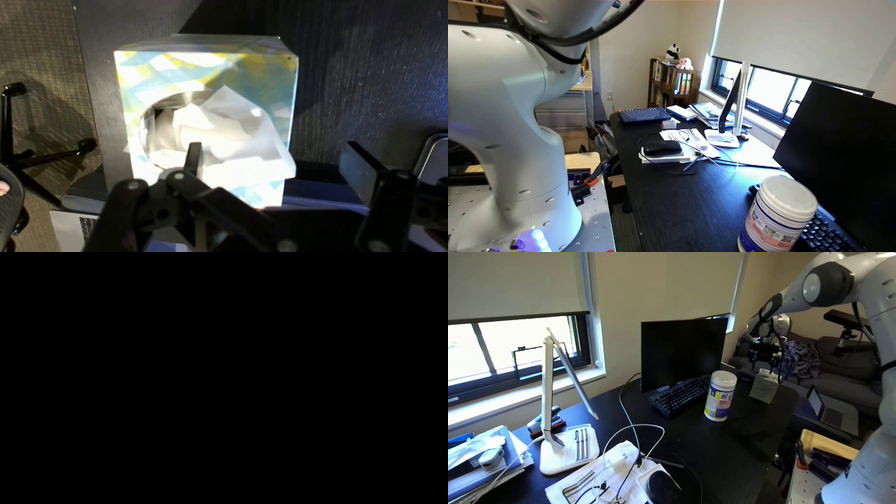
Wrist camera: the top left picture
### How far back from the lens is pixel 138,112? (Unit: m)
0.178 m.

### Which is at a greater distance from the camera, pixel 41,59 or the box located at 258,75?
Pixel 41,59.

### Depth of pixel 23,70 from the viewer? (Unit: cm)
113.1 cm.

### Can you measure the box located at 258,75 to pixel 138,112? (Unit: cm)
8.7 cm.

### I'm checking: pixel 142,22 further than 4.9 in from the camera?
Yes.

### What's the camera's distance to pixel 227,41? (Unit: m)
0.206 m.

